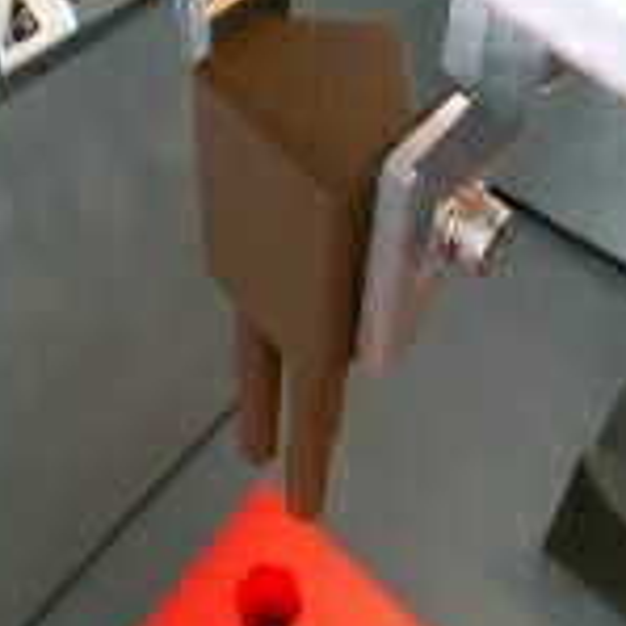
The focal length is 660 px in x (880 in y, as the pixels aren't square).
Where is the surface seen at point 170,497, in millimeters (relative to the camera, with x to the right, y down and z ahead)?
(-97, 94, 437)

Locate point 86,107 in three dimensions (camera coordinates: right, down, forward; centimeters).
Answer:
(-14.8, -10.0, 42.8)

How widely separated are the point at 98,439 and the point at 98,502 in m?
0.030

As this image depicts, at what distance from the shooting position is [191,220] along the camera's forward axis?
466mm

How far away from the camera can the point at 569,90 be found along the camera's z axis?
595 mm

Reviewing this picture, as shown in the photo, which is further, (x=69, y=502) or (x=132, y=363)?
(x=132, y=363)

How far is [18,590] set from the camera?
376 millimetres

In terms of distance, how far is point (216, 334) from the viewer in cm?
47.1

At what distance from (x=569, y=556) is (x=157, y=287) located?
29.7cm

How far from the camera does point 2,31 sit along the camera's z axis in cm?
54.4

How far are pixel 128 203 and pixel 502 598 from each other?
30.7 centimetres

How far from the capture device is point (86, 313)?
416 millimetres

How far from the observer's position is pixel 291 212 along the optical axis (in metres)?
0.118

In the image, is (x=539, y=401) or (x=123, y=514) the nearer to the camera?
(x=123, y=514)

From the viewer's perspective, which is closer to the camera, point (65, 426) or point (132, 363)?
point (65, 426)

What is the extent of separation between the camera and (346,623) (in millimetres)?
340

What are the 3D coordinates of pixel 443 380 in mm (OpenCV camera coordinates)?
(97, 39, 502)

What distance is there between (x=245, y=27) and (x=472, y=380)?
0.397 m

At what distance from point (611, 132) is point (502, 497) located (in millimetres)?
276

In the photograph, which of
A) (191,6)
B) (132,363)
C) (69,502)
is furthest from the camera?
(132,363)

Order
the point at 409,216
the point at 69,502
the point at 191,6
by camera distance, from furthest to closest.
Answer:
the point at 69,502
the point at 191,6
the point at 409,216

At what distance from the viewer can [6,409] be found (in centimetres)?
38.1

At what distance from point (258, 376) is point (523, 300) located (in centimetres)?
42.3
